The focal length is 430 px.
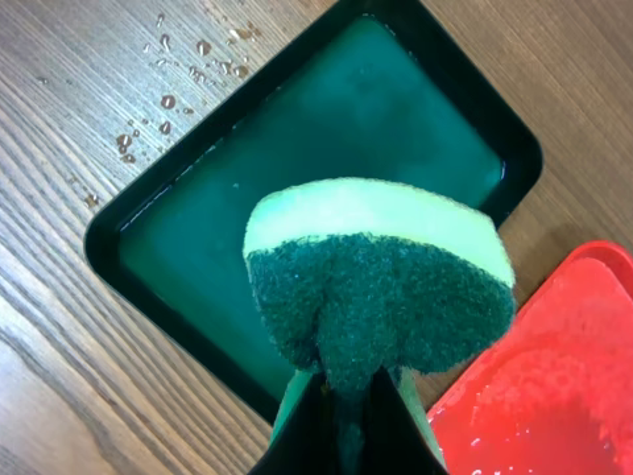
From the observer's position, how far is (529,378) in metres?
0.333

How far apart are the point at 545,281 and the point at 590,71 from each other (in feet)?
0.648

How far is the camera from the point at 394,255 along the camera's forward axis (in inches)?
2.75

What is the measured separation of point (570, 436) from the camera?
33.7 cm

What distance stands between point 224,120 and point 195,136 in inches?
0.99

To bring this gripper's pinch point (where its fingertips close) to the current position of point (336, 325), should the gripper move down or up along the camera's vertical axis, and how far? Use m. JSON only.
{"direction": "up", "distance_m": 0.018}

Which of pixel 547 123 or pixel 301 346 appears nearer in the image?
pixel 301 346

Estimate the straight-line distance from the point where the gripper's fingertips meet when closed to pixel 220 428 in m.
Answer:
0.225

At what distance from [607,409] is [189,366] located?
1.130 feet

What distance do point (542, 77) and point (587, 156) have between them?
0.080 meters

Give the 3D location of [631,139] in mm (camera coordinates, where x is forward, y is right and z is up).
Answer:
(369, 291, 91)

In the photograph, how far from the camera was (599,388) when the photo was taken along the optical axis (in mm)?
345

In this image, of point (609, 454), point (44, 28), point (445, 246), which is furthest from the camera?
point (609, 454)

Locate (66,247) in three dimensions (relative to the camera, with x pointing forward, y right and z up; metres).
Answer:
(0.277, -0.153, -0.006)

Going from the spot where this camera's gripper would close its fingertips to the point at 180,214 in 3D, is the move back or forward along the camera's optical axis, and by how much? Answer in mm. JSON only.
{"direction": "forward", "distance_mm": 193}

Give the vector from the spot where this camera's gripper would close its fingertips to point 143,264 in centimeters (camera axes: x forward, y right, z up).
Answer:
(18.7, -11.7, 1.7)

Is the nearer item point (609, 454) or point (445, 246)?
point (445, 246)

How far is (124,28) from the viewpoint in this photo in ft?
0.955

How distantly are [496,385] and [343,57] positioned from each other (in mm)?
280

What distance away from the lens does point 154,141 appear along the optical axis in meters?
0.290

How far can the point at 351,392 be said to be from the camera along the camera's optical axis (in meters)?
0.082

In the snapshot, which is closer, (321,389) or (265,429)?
(321,389)

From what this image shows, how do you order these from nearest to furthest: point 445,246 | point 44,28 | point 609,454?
point 445,246
point 44,28
point 609,454

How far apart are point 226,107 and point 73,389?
196 mm

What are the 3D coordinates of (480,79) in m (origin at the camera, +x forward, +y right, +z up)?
(0.295, 0.117, 0.112)

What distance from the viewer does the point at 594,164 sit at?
35.9cm

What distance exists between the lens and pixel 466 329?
7.8 centimetres
